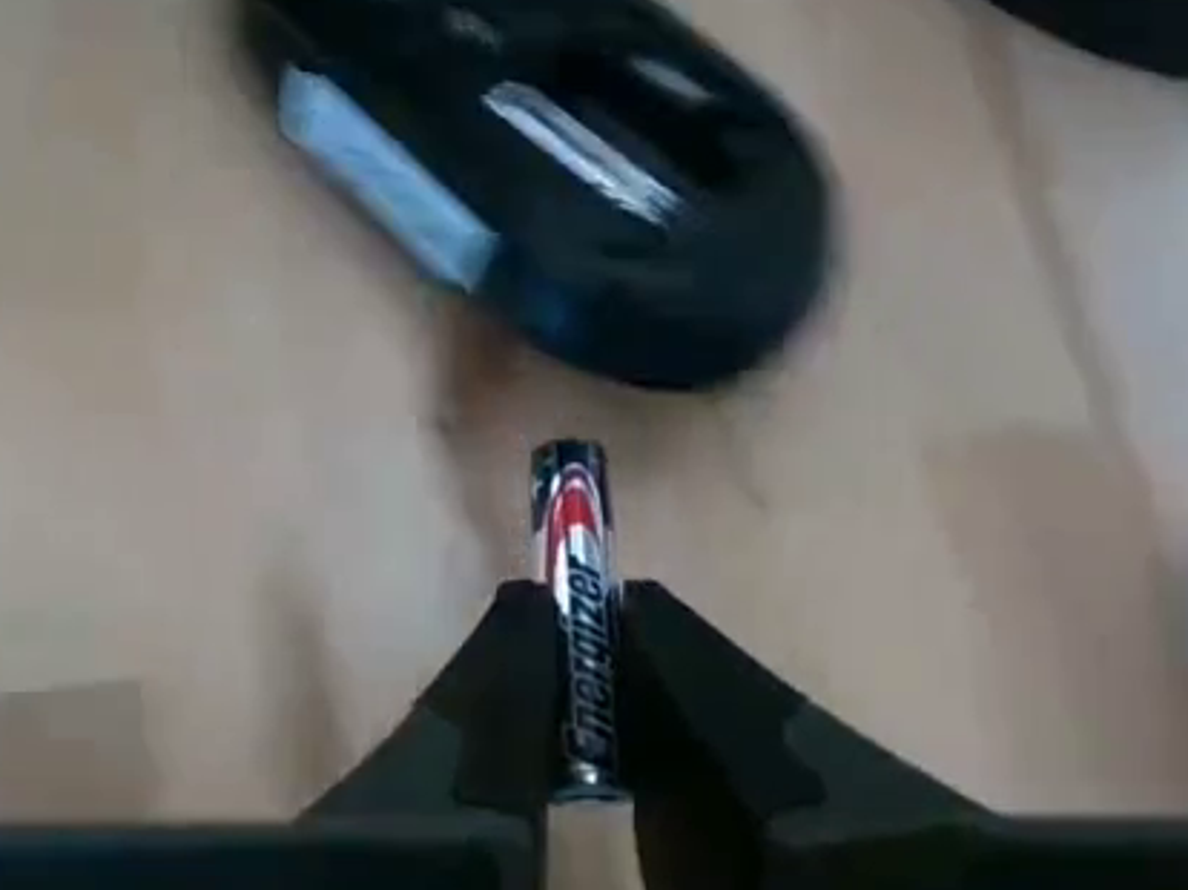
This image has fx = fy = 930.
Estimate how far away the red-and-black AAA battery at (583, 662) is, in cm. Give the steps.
True span ≈ 4.0 cm
Opposite edges: (564, 440), (596, 800)
Span in the image = sqrt((596 - 564)^2 + (800 - 440)^2) = 361 px
Depth = focal length * true span / span in the image = 930 * 4.0 / 361 = 10.3 cm
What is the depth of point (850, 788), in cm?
6.1
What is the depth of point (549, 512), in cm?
10.5
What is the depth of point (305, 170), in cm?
14.9
